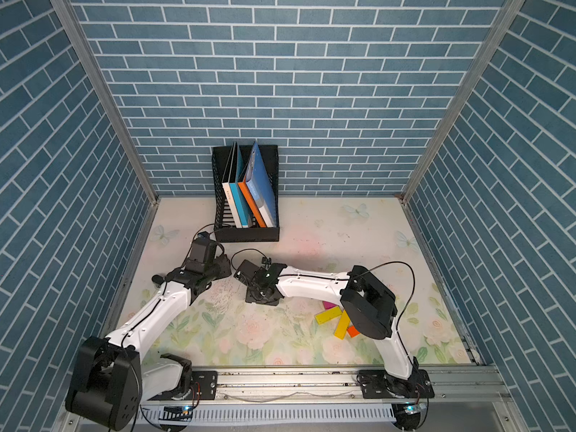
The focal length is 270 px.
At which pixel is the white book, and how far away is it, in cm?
(228, 189), 86.2 cm
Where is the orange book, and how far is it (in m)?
(261, 224), 1.013 m
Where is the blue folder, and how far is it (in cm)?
(258, 186), 90.3 cm
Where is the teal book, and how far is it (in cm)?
(240, 197), 89.8 cm
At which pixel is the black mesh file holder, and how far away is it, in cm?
(224, 228), 112.4 cm
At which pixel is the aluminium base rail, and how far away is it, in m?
(311, 384), 0.769 m
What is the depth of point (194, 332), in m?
0.851
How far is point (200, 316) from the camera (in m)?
0.886
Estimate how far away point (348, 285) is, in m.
0.539
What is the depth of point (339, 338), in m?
0.839
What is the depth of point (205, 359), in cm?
80.3
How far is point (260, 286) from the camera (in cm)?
67.8
